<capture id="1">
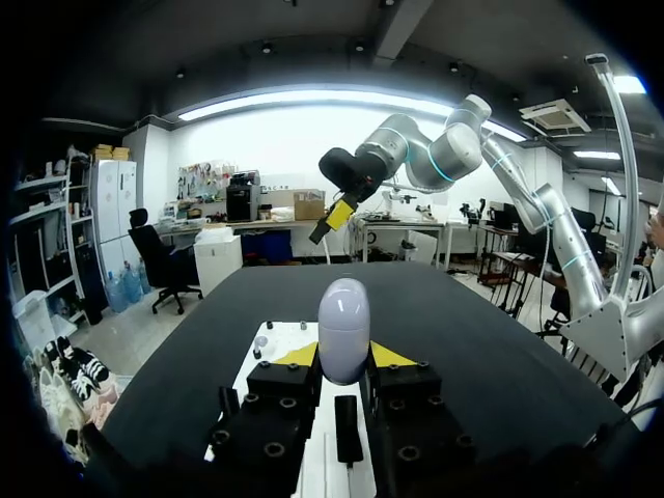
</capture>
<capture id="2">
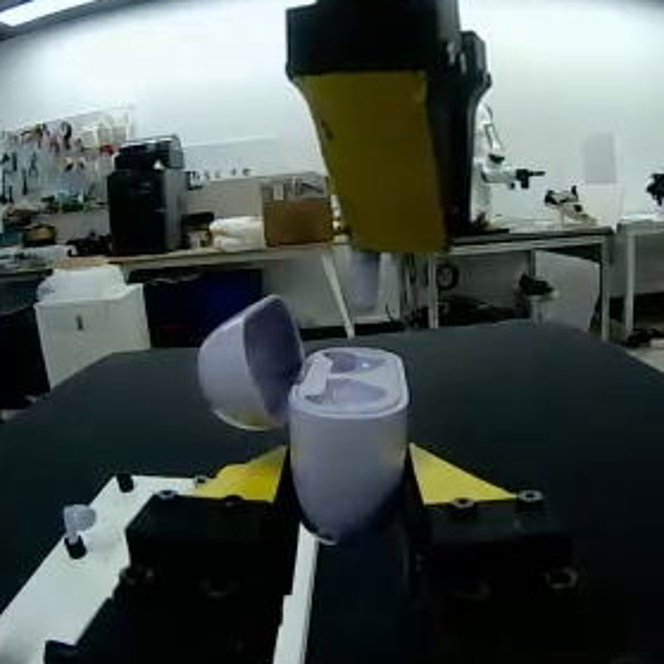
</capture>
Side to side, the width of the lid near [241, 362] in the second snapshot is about 23 mm.
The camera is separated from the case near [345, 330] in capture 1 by 96 mm.
